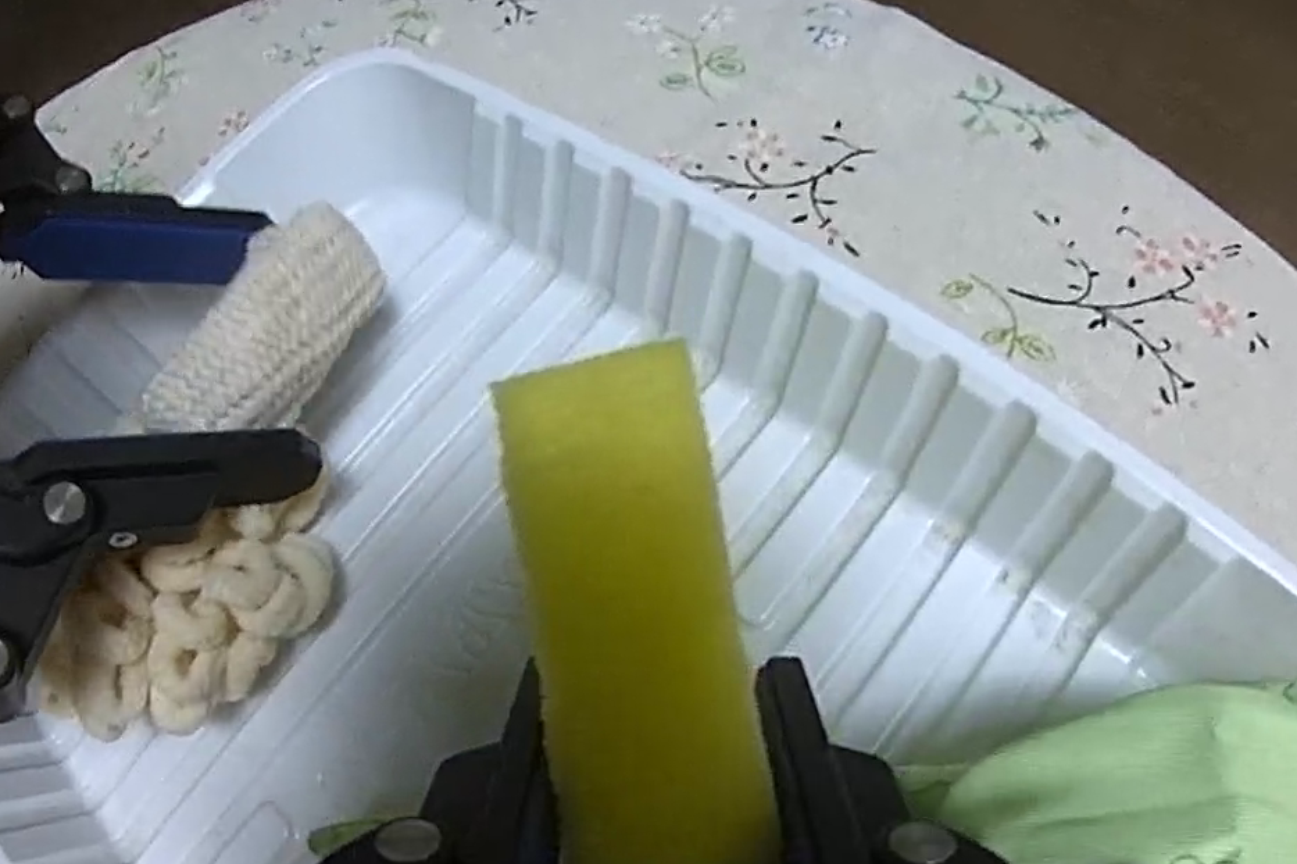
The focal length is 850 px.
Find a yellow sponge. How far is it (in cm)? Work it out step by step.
Location: (628, 604)
Endpoints: (535, 643), (734, 611)
Size in the image = √((734 − 535)² + (643 − 611)²) = 202 px
Physical size ≈ 2.3 cm
Depth = focal length × physical size / size in the image = 850 × 2.3 / 202 = 9.7 cm
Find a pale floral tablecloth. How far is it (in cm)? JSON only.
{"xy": [1079, 202], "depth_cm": 17.8}
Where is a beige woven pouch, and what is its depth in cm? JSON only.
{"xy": [274, 327], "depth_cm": 14.8}
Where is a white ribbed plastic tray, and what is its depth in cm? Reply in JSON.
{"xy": [940, 452], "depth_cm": 14.6}
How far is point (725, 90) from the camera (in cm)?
20.3
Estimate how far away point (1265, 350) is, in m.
0.158
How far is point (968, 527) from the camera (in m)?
0.150
